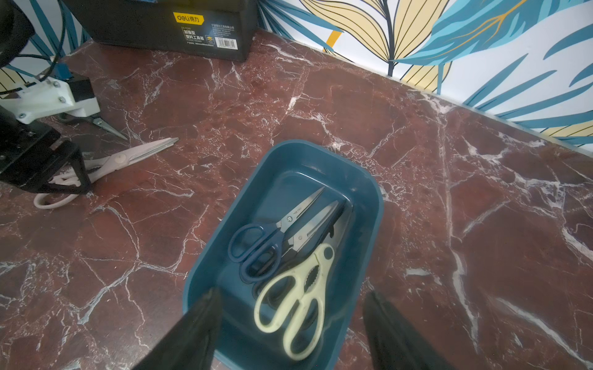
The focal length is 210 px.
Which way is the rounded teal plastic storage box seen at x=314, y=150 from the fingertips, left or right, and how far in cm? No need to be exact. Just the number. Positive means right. 3
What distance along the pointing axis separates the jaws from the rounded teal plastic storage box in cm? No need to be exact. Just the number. 22
